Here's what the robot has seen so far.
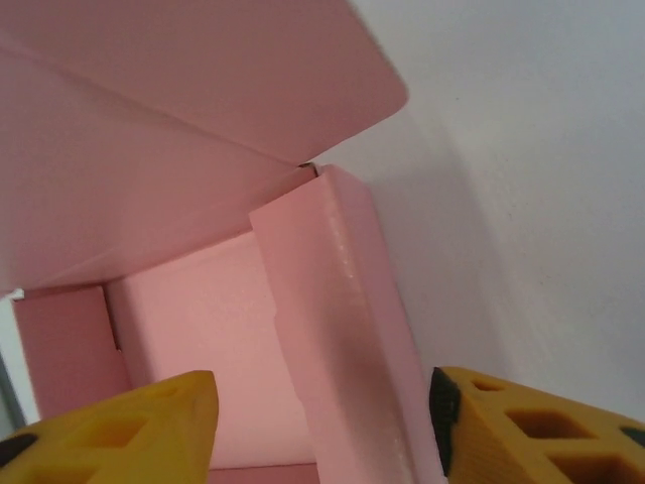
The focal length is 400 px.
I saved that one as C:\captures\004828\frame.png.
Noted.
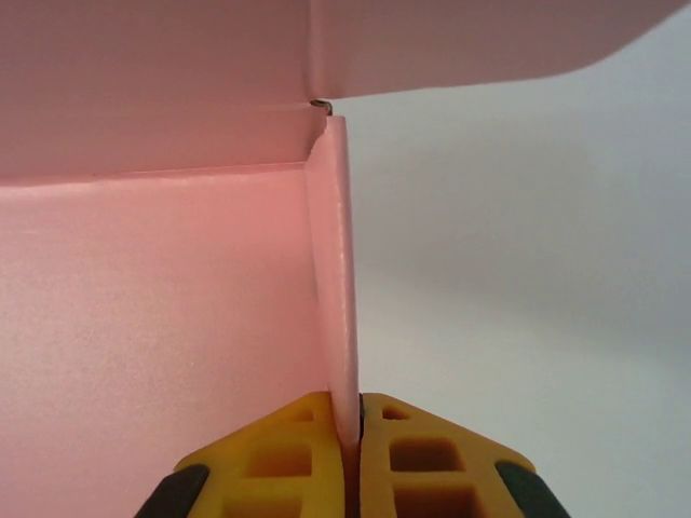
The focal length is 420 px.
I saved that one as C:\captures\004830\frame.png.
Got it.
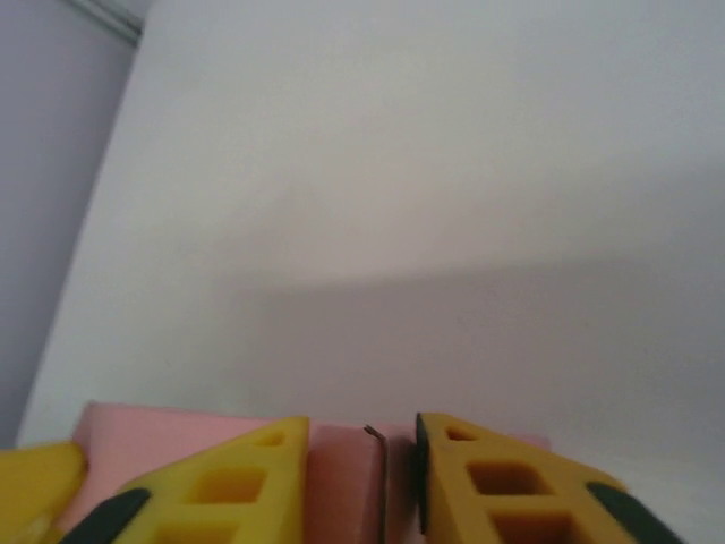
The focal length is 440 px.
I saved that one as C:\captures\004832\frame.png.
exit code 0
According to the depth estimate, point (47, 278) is five hundred fifty millimetres from the camera.
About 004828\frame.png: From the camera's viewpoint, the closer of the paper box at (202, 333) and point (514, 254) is point (514, 254).
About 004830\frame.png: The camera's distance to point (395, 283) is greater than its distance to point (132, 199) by one hundred fifty millimetres.
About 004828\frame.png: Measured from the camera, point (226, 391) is one hundred sixty-eight millimetres away.
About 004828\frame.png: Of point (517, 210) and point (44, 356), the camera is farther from point (44, 356).
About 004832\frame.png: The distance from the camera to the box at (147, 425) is one hundred thirty-one millimetres.
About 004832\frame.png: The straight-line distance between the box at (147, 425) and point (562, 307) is one hundred forty-four millimetres.
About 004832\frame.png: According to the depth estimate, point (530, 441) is one hundred fifty-four millimetres from the camera.
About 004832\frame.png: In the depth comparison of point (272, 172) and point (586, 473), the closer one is point (586, 473).
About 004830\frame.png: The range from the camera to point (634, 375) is two hundred fifty-three millimetres.
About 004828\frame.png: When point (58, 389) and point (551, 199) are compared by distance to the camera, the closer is point (551, 199).
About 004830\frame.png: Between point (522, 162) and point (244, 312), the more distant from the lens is point (522, 162).
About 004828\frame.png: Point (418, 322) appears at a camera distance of one hundred thirty-three millimetres.
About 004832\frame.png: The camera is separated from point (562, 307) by one hundred sixty-one millimetres.
